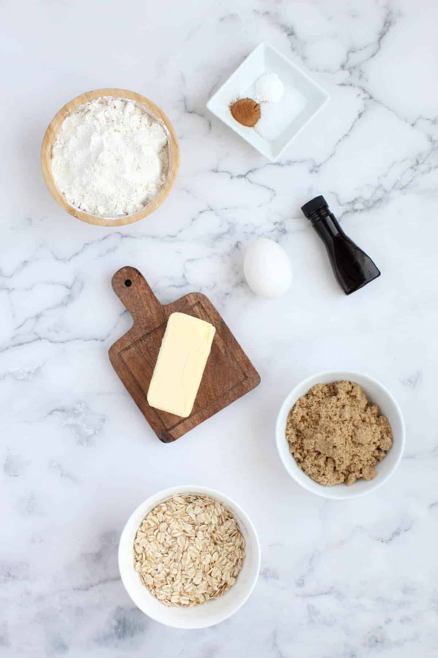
Operator: Planning a pinch grasp on the bowl of brown sugar at 340,434: how wide is it? Report lengths in mm.
Robot: Close to 120 millimetres.
Operator: What's the grasp width for the square white dish at 276,112? Report lengths in mm.
Robot: Something like 87 millimetres.
Operator: Ignore everything else; how wide is the bowl of white flour at 110,157? Report lengths in mm.
Robot: Roughly 126 millimetres.
Operator: how wide would u say the bowl of rolled oats at 189,557 is
Report lengths in mm.
Robot: Looks like 132 millimetres.
Operator: Could a parallel gripper set to 50 millimetres close around the wooden bowl at 54,132?
Robot: No.
Operator: Before the grasp: does the white bowl at 196,611 fit within a 300 millimetres grip aperture?
Robot: Yes.
